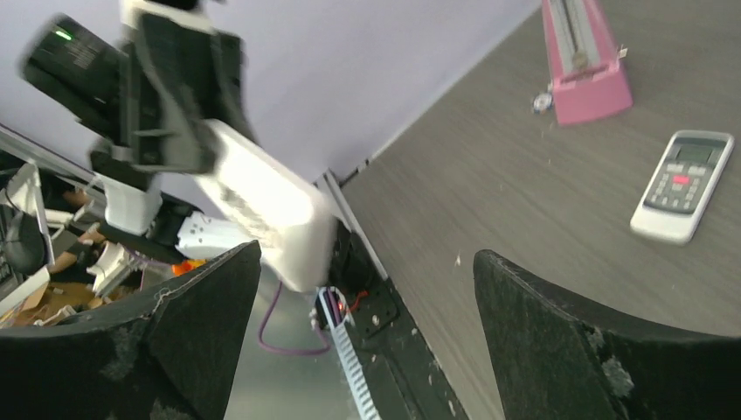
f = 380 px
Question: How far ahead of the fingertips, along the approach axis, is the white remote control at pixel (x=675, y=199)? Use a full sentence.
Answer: The remaining forward travel before the fingers are even with the white remote control at pixel (x=675, y=199) is 18.3 cm.

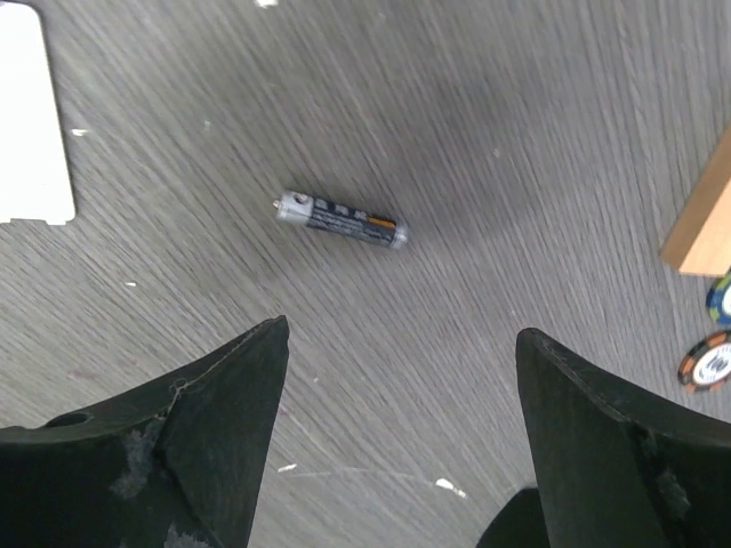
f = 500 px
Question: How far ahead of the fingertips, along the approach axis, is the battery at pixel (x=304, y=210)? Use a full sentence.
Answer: The remaining forward travel before the fingers are even with the battery at pixel (x=304, y=210) is 2.9 cm.

